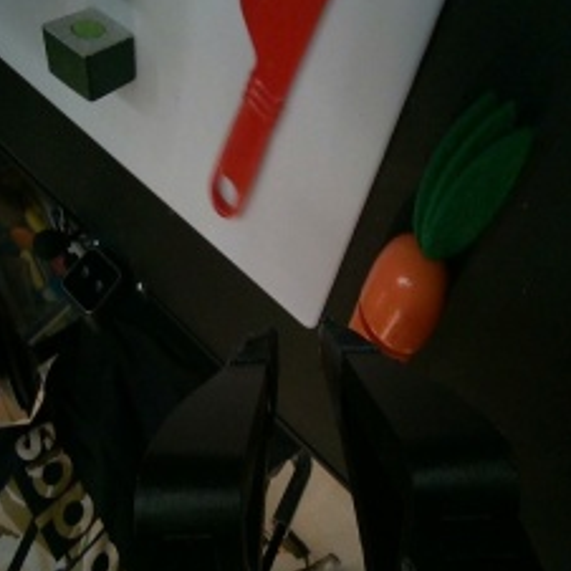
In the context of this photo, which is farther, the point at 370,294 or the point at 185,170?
the point at 185,170

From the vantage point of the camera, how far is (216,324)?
33.9 centimetres

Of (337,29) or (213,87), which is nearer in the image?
(337,29)

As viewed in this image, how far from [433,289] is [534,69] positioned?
0.075m

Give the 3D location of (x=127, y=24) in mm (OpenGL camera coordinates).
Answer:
(-101, 126, -253)

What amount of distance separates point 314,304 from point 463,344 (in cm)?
9.2

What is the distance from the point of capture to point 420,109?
0.575 feet

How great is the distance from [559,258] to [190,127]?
0.695 ft

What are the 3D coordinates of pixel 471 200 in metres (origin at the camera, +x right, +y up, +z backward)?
(0.073, 0.025, -0.157)

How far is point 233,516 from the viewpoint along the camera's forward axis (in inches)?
2.71

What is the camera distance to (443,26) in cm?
15.8

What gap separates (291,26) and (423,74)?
6.5 cm

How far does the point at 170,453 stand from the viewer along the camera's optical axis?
7.4 centimetres

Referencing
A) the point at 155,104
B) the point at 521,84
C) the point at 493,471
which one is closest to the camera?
the point at 493,471

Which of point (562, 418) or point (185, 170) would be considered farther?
point (185, 170)

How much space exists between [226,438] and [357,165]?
0.491 ft

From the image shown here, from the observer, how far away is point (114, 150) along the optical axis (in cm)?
32.0

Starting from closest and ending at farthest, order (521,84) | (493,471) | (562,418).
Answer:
(493,471) < (521,84) < (562,418)

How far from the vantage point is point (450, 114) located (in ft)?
0.554

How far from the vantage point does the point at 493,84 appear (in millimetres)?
156

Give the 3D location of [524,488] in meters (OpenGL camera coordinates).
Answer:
(0.137, -0.087, -0.224)

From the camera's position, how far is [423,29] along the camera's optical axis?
16.1 cm

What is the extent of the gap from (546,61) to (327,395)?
20.3cm
